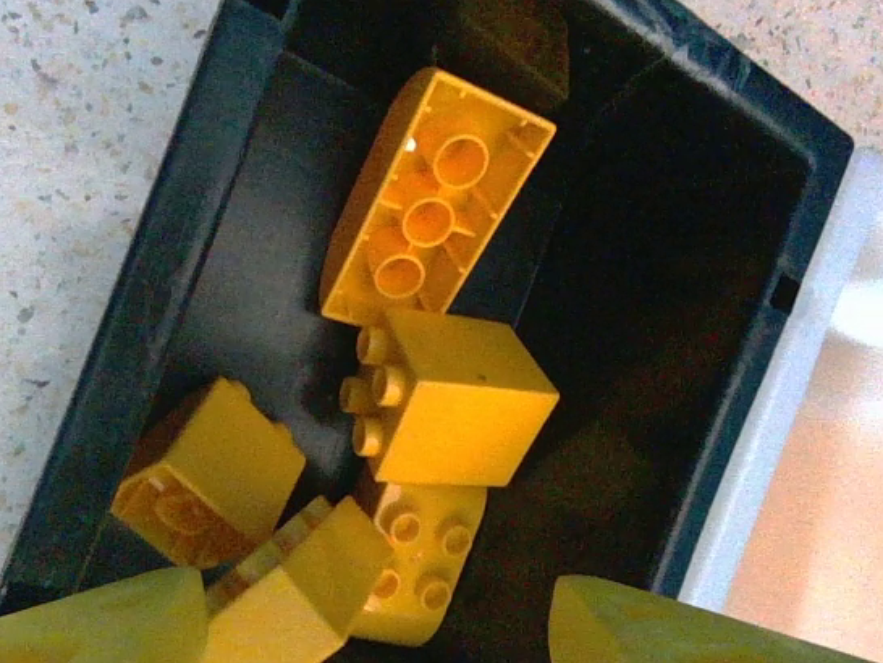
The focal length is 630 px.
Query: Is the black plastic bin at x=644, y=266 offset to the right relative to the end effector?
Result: yep
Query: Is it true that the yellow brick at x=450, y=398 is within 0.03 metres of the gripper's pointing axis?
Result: yep
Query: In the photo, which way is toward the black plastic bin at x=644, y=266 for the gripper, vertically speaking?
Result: up
